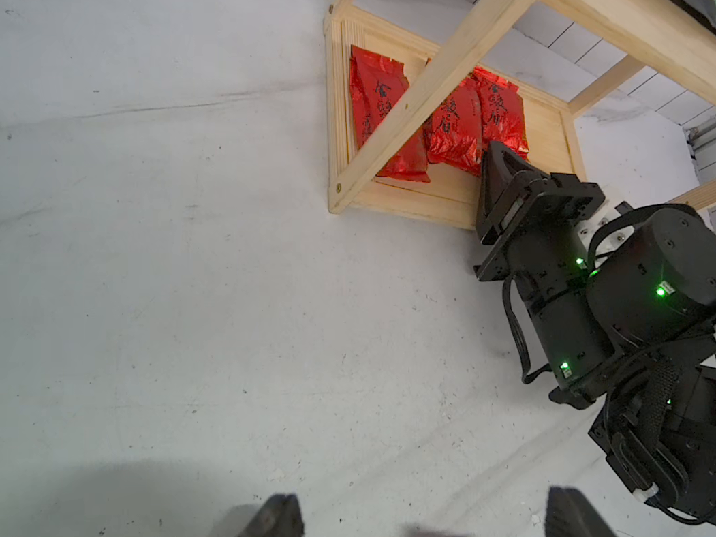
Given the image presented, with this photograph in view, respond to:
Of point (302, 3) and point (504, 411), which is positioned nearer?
point (504, 411)

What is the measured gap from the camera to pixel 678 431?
233 mm

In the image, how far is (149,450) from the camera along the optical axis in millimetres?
253

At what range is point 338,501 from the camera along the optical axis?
286 mm

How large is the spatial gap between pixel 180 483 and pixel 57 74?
0.754 ft

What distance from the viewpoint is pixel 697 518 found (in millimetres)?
221

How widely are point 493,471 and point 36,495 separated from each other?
10.86 inches

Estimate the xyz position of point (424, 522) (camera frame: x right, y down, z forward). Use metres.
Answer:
(0.046, 0.157, 0.307)

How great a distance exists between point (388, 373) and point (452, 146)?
0.177 metres

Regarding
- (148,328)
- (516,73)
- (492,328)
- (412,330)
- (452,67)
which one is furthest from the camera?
(516,73)

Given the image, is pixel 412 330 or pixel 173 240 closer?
pixel 173 240

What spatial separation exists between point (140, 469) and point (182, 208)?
0.452ft

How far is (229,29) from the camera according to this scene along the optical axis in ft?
1.166

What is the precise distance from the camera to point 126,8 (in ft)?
1.057

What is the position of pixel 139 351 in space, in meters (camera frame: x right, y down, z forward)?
(-0.114, 0.041, 0.264)

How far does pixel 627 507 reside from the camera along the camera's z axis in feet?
1.300

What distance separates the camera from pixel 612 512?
1.265ft

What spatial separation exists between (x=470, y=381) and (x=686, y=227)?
0.189m

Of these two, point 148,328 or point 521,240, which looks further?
point 521,240

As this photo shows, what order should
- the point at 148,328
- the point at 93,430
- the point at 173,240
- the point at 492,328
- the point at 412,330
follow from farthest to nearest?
the point at 492,328 → the point at 412,330 → the point at 173,240 → the point at 148,328 → the point at 93,430

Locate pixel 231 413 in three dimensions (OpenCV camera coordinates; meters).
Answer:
(-0.069, 0.077, 0.275)

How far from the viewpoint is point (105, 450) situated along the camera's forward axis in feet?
0.803

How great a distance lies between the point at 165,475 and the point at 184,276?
0.100m
